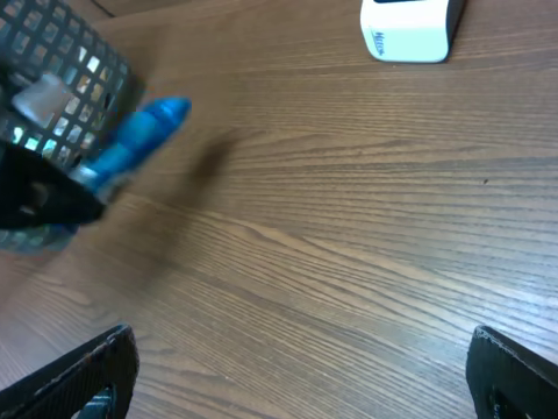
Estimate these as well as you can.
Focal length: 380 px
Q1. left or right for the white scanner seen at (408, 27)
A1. Right

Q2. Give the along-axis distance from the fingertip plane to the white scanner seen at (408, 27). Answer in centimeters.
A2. 33.2 centimeters

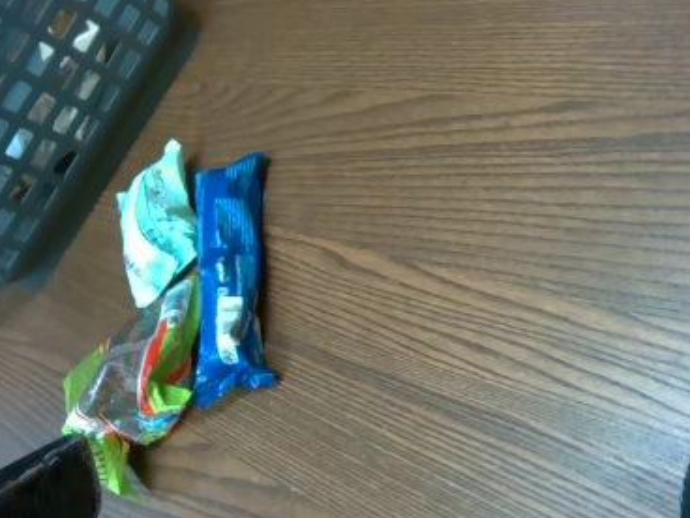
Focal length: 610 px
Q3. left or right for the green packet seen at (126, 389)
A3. Left

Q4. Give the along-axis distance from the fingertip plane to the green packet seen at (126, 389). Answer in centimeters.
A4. 26.5 centimeters

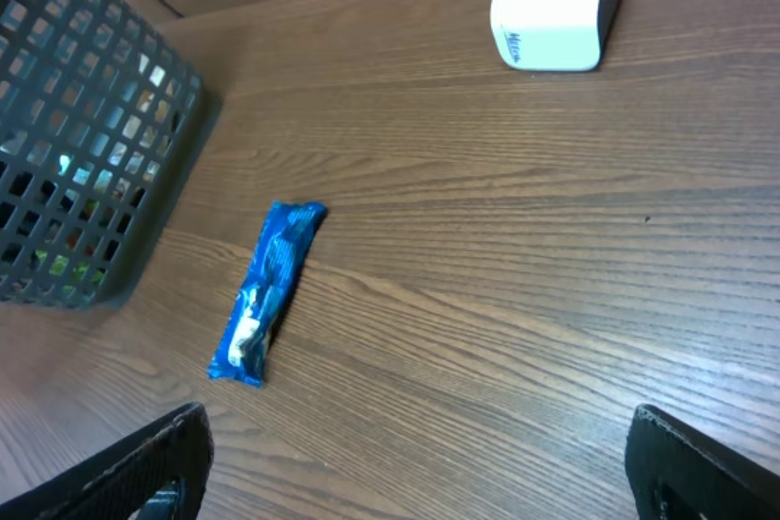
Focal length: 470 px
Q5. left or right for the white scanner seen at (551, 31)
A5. Right

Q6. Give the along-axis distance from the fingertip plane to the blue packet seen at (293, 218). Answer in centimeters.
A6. 37.6 centimeters

